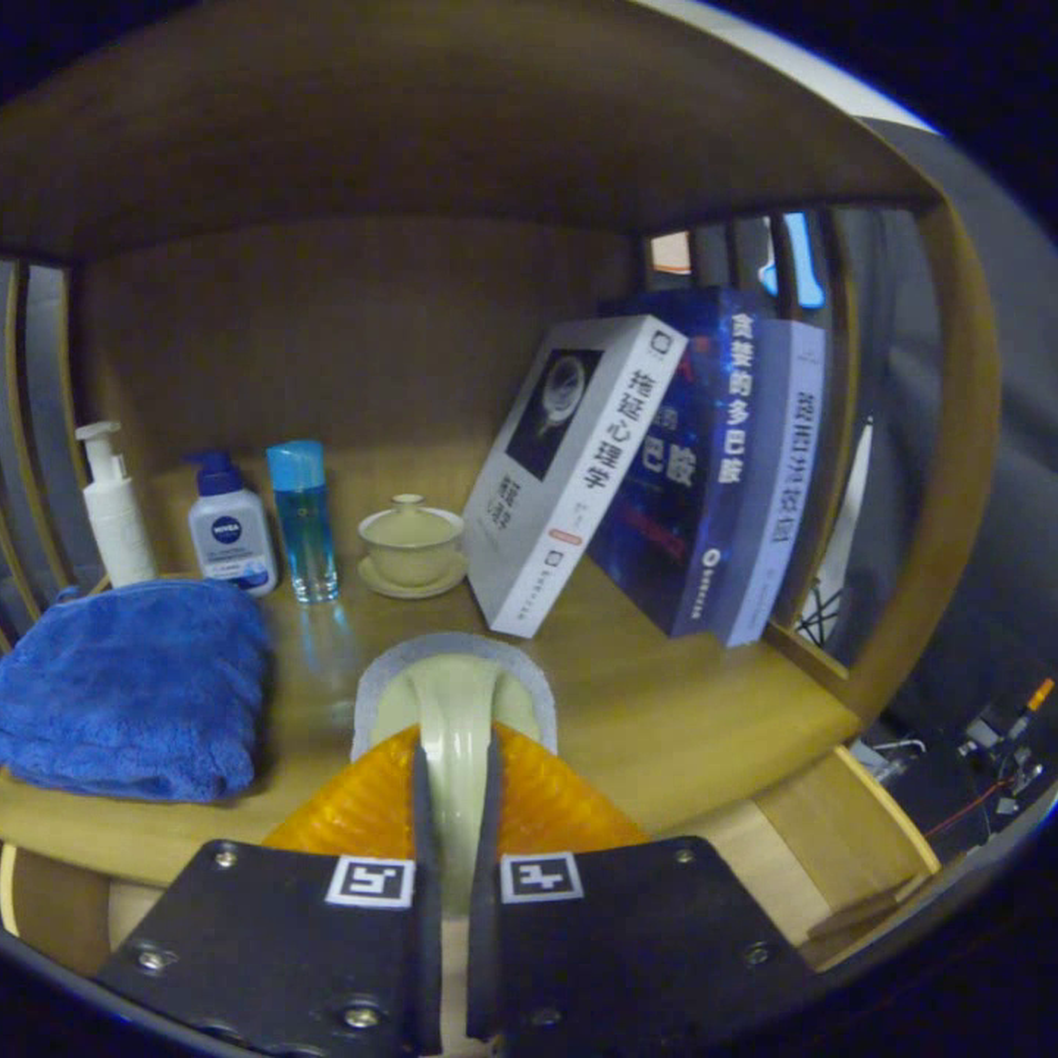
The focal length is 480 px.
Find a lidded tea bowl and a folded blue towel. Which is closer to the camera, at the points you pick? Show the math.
Lidded tea bowl: at (410, 542), depth ~ 34.5 cm
Folded blue towel: at (127, 685), depth ~ 18.2 cm
Comparison: 18.2 < 34.5
Answer: folded blue towel
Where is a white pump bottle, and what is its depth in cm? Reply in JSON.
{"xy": [113, 507], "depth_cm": 30.1}
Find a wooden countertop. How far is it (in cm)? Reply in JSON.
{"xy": [685, 704], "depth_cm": 25.1}
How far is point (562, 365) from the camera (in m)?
0.341
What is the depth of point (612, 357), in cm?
27.0
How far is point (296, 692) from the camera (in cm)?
27.0
